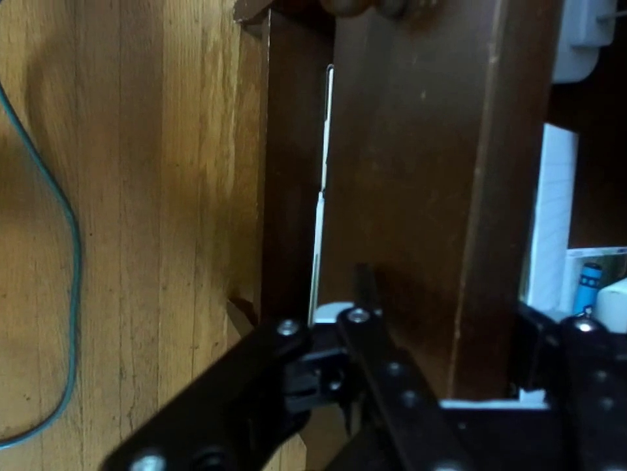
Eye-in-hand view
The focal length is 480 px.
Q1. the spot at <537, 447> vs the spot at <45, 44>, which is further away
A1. The spot at <45, 44>.

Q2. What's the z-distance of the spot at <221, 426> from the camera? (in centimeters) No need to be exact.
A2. ~9 centimetres.

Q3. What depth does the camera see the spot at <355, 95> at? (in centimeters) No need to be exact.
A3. ~19 centimetres.

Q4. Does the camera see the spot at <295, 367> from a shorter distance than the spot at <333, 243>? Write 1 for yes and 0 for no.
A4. 1

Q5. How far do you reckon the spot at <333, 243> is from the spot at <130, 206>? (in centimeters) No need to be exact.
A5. ~55 centimetres.

